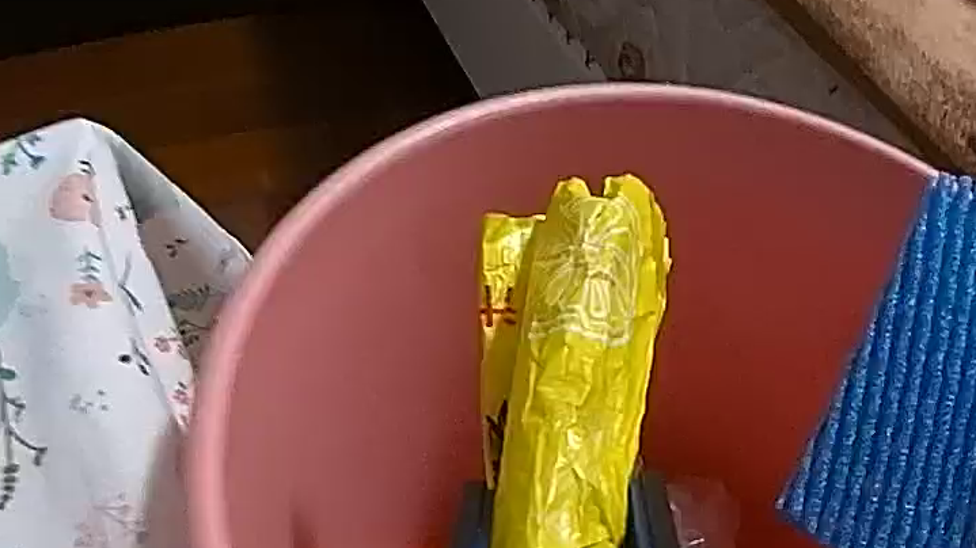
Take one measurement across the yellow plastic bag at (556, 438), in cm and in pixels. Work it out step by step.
True size ≈ 1.9 cm
Endpoints: (506, 433), (638, 448)
Size in pixels = √((638 − 506)² + (448 − 433)²) = 133 px
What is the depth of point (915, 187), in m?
0.228
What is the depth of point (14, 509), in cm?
15.1
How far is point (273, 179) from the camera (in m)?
0.948
